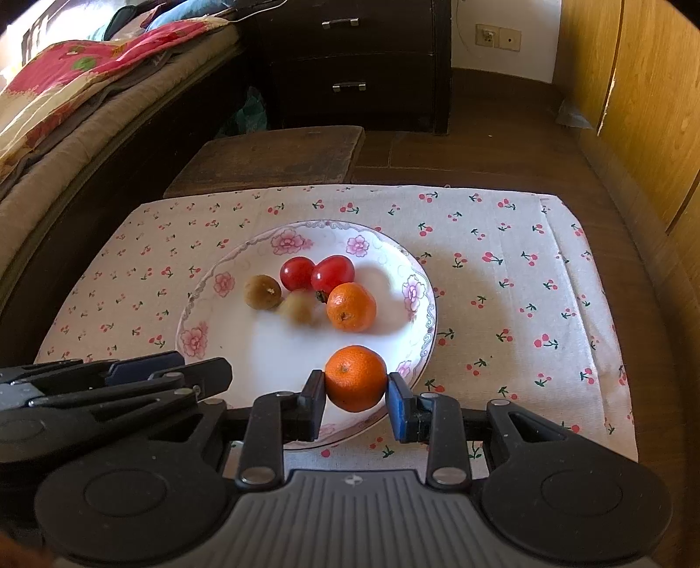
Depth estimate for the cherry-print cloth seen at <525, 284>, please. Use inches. Roughly 9.6 inches from the viewpoint.
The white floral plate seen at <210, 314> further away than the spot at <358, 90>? no
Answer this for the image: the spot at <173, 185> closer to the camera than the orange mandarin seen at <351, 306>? no
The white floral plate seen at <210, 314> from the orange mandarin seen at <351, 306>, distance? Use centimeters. It comes to 11.6 centimeters.
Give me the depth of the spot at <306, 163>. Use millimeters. Around 387 millimeters.
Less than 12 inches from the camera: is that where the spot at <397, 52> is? no
